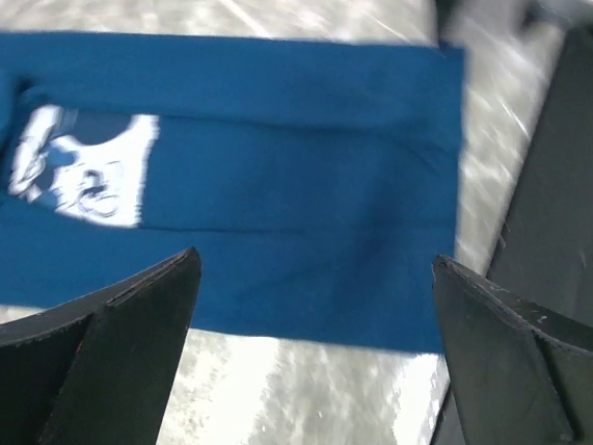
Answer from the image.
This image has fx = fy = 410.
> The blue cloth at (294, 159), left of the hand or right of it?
Left.
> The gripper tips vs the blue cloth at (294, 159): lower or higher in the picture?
Lower.
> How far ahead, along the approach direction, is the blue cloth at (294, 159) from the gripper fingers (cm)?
17 centimeters.
